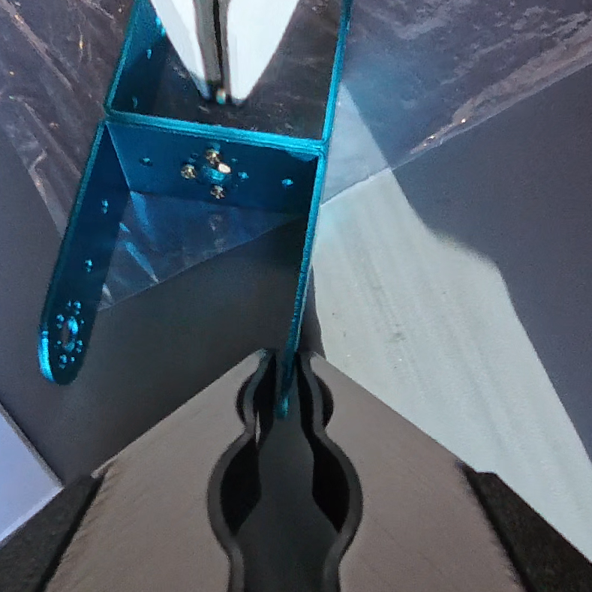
Question: camera to the point at 109,501 distance pls
I need it in inches. Tell me briefly.
Answer: Close to 3.3 in.

Question: Tell me the depth offset from the blue metal U-bracket @ 199,178 to the point at 520,49. I need it in inches. Tell me briefly.
Answer: I'd say 1.5 in.

Question: So which is further, the point at 196,555 or the point at 537,97? Tell me briefly.
Answer: It's the point at 537,97.

Question: Is the distance from the camera to the small screw @ 222,94 greater than the distance to the point at 230,584?
Answer: Yep.

Question: How far does the point at 133,280 lie from the point of view of this shot in inches? Tell me briefly.
Answer: Roughly 6.6 in.

Question: Check whether the distance from the camera to the point at 481,31 exceeds 20 in.
Answer: Nope.

Question: Distance between the small screw @ 222,94 and the blue metal U-bracket @ 199,178 please
I need it in inches. Tell me briefly.
Answer: That's roughly 1.0 in.

